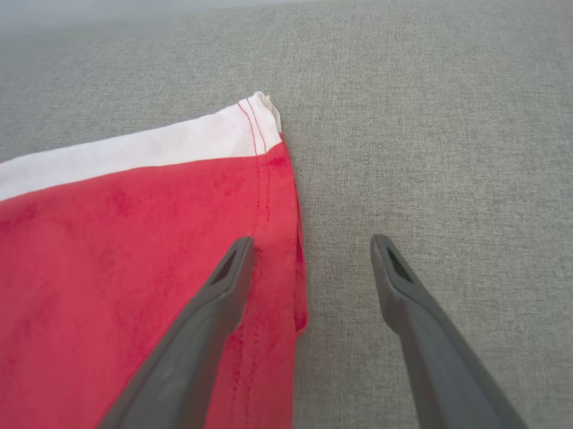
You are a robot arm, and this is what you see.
Prompt: Let me know the depth of the spot at pixel column 84, row 78. Give it in centimeters.
Response: Roughly 23.1cm

Prompt: Is it the spot at pixel column 202, row 260 or the spot at pixel column 183, row 44 that's farther from the camera?
Response: The spot at pixel column 183, row 44

Prompt: Please tell me whether the spot at pixel column 51, row 43 or the spot at pixel column 453, row 110 is farther from the camera.
Response: The spot at pixel column 51, row 43

Prompt: What is the direct line distance between the spot at pixel column 510, row 332 and the spot at pixel column 246, row 120, in centimeters?
Response: Roughly 16.5cm

Prompt: 11cm — is the spot at pixel column 246, row 120 closer than that to the camera? Yes or no?
Response: No

Prompt: Checking: how far is the spot at pixel column 453, row 110 from the spot at pixel column 51, row 43, in centimeters?
Response: Roughly 32.4cm

Prompt: What's the z-distance of the spot at pixel column 510, row 332 from the camera, in centimeters?
Response: Roughly 10.1cm

Prompt: How far is it from the spot at pixel column 183, row 44 over to the spot at pixel column 84, row 78, in centimeters?
Response: Roughly 7.6cm

